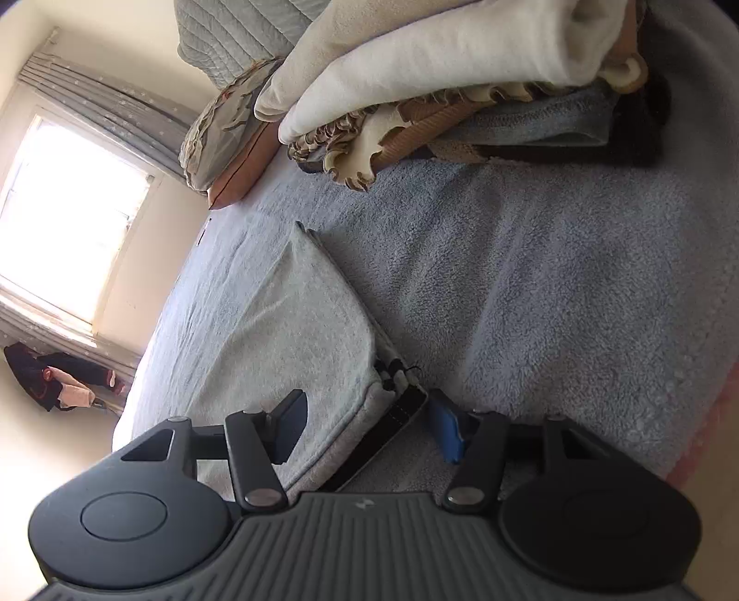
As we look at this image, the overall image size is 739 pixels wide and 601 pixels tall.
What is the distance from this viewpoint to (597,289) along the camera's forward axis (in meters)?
0.104

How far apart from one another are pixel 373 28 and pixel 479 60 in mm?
75

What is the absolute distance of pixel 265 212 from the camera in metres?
0.513

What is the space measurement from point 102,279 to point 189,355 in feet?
8.433

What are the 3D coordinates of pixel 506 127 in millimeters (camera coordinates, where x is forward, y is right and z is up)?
(124, 61, 81)

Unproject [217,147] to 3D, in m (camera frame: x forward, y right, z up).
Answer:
(0.689, -0.350, 0.394)

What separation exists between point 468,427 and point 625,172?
12.2 centimetres

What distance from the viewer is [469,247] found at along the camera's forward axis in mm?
161

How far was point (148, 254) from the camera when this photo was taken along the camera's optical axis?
2298mm

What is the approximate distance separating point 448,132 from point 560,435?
0.154m

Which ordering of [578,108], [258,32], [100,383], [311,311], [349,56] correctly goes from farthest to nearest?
1. [100,383]
2. [258,32]
3. [311,311]
4. [349,56]
5. [578,108]

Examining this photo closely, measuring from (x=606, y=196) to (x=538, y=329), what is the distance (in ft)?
0.212

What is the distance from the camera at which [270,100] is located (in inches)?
11.33

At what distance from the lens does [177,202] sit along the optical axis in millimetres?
2243

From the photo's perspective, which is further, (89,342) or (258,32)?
(89,342)

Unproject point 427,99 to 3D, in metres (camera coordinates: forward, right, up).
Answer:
(0.146, 0.031, 0.108)

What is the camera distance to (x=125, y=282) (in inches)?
89.79

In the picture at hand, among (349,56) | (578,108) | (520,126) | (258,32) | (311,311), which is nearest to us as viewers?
(578,108)

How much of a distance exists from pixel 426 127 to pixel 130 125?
270.4cm

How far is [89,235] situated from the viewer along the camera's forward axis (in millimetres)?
2106

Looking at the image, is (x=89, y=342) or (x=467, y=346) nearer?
(x=467, y=346)

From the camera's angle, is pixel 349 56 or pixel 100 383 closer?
pixel 349 56

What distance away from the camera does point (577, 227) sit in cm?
11.8
